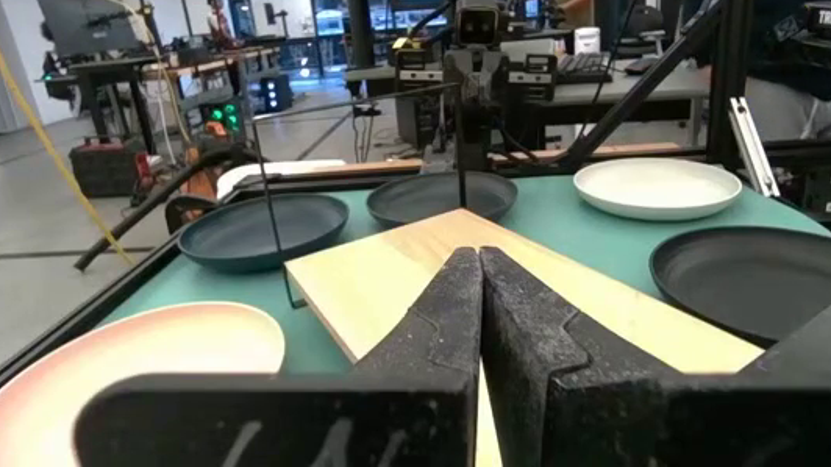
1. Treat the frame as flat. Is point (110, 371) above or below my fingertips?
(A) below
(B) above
(A)
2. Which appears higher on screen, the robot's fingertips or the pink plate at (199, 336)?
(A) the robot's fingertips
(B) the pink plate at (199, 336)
(A)
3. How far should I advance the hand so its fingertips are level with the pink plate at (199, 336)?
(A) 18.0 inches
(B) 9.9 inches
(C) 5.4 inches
(B)
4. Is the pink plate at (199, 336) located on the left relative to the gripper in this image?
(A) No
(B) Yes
(B)
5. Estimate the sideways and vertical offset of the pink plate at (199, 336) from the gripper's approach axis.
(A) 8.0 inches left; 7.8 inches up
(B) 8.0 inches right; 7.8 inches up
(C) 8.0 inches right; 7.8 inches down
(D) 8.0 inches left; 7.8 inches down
(D)
